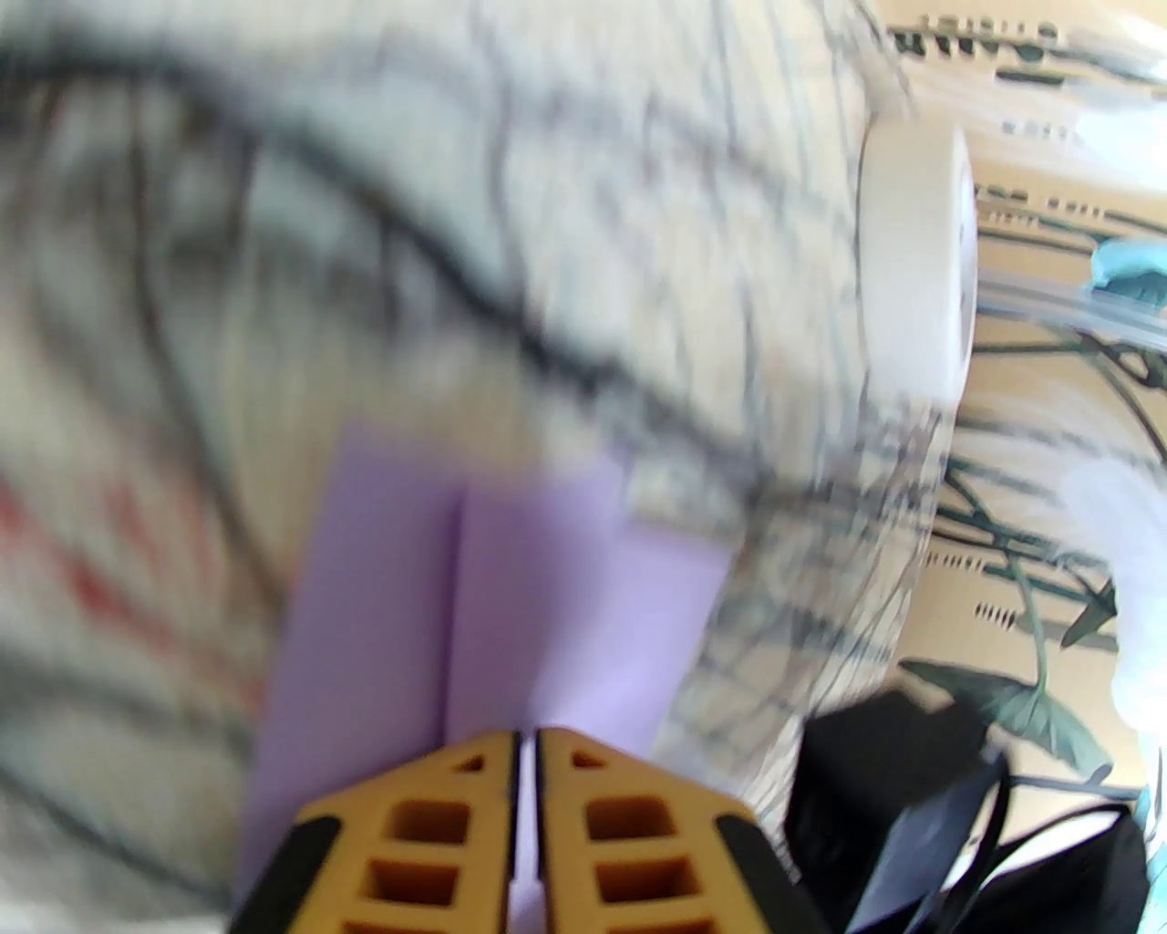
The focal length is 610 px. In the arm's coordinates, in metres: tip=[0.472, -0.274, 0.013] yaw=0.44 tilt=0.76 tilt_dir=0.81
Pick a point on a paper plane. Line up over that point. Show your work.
Paper plane: pixel (511, 584)
Going straight down, the gripper lands at: (492, 727)
Offset right in the picture ≈ -0.002 m
Offset up in the picture ≈ 0.029 m
Picture right, in the arm's axes = (cos(yaw), sin(yaw)) = (cos(0.44), sin(0.44)) = (0.905, 0.426)
Picture up, in the arm's axes = (-sin(yaw), cos(yaw)) = (-0.426, 0.905)
Move = offset right * picture right + offset up * picture up = -0.002 * (0.905, 0.426) + 0.029 * (-0.426, 0.905) = (-0.014, 0.025) m
Target = tip + move = (0.472, -0.274) + (-0.014, 0.025) = (0.458, -0.249) m
Distance to move = sqrt((-0.014)^2 + 0.025^2) = 0.029 m
Lined up to begin with (within 0.02 m)? 0.029 >= 0.02, so no
